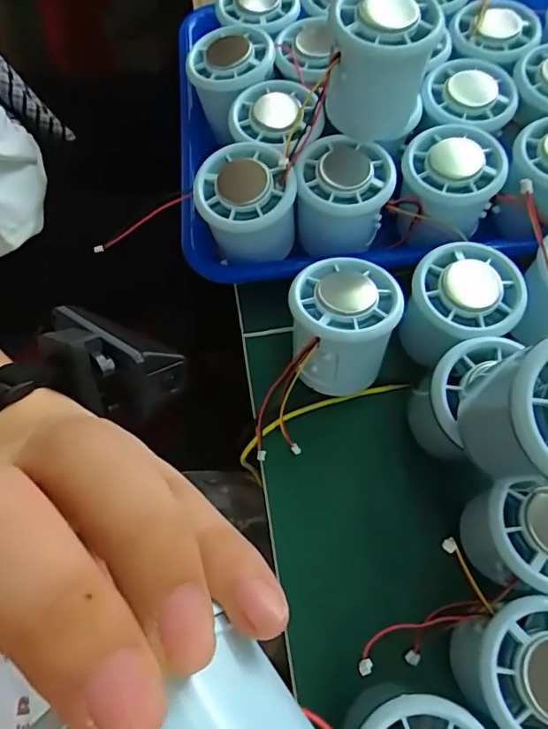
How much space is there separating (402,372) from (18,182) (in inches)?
16.53

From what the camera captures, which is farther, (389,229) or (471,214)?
(389,229)

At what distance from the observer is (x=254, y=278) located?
0.984 feet

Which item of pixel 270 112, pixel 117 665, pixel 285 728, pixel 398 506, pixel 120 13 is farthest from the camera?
pixel 120 13

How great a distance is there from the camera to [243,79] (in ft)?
1.02

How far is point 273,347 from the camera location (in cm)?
32.2

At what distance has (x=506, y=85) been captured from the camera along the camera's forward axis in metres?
0.31

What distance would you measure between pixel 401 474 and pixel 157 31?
106.1 cm

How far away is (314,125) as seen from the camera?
11.64 inches

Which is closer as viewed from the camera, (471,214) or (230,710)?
(230,710)

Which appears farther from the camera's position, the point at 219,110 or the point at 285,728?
the point at 219,110

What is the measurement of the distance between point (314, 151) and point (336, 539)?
0.711 ft

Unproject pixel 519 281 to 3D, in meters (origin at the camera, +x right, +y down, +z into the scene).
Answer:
(0.127, -0.043, 0.266)

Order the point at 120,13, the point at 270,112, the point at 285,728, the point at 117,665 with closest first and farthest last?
the point at 117,665
the point at 285,728
the point at 270,112
the point at 120,13

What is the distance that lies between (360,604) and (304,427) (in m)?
0.10

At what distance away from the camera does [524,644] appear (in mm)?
202

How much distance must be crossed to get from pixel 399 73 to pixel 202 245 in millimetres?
141

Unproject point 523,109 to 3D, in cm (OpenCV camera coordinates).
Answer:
(14.9, -15.2, 30.7)

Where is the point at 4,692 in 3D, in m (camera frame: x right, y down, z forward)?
(-0.130, 0.158, 0.247)

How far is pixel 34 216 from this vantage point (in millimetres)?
494

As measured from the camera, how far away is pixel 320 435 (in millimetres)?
291

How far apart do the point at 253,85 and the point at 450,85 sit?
119 millimetres

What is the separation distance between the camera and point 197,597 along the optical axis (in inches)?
3.45
